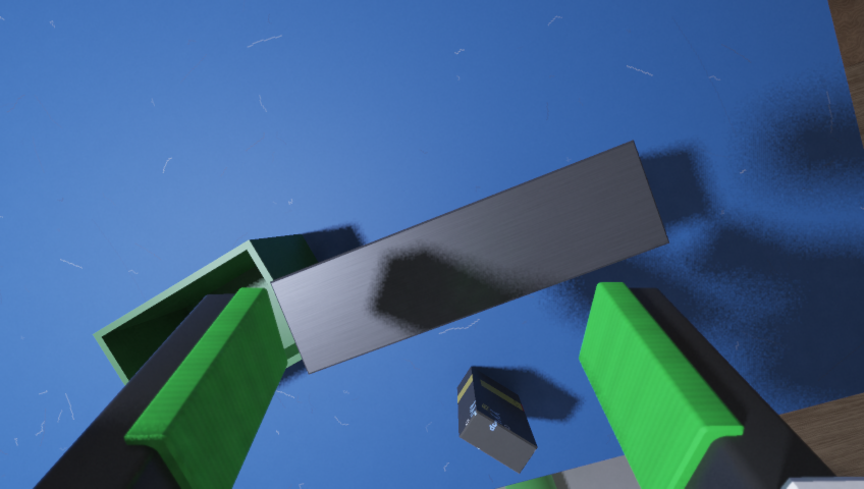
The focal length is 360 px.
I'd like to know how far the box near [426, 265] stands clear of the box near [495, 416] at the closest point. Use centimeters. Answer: Around 5.8 centimeters
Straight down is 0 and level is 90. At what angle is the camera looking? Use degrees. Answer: Around 5°
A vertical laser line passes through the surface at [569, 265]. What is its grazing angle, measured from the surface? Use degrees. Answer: Around 90°
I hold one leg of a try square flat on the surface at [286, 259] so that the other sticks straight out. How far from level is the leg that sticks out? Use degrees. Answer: Around 0°
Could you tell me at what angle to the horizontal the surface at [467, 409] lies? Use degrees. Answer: Around 90°
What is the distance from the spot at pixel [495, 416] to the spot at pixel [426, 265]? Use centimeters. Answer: Around 10.4 centimeters
